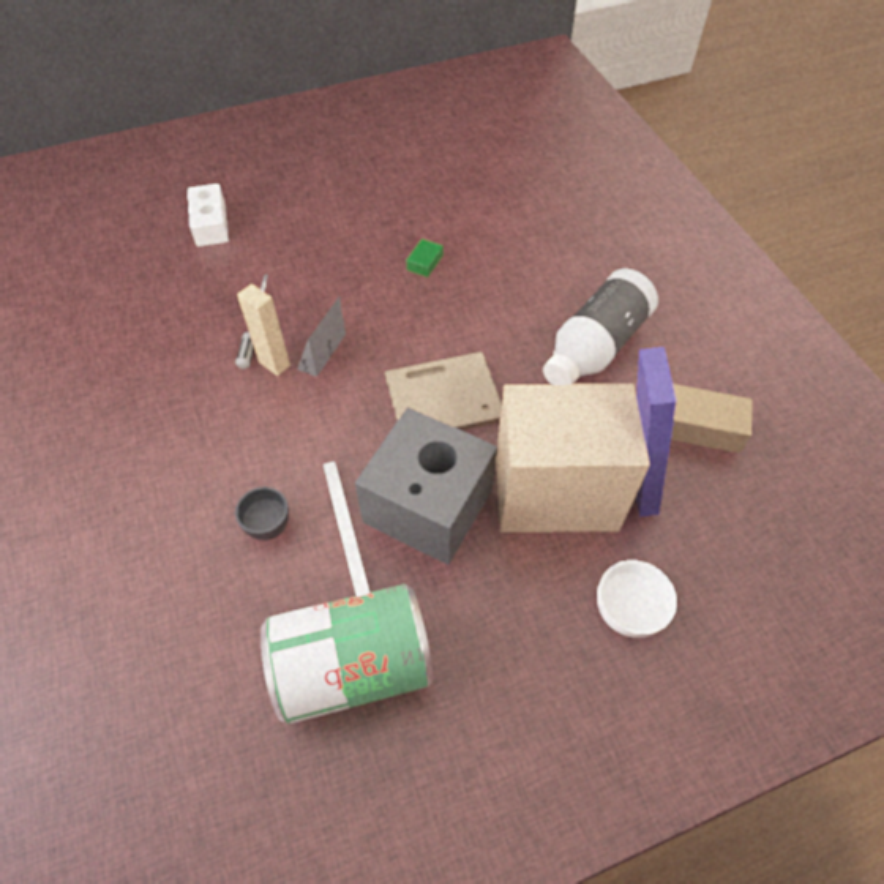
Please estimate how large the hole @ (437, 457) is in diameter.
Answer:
3.1 centimeters
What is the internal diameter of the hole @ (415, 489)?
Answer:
1.1 centimeters
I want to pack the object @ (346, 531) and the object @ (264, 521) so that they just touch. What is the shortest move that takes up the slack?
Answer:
3.8 centimeters
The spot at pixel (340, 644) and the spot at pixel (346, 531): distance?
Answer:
13.7 centimeters
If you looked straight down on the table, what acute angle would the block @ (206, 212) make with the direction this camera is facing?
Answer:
13°
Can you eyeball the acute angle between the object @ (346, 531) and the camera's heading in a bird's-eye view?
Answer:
17°
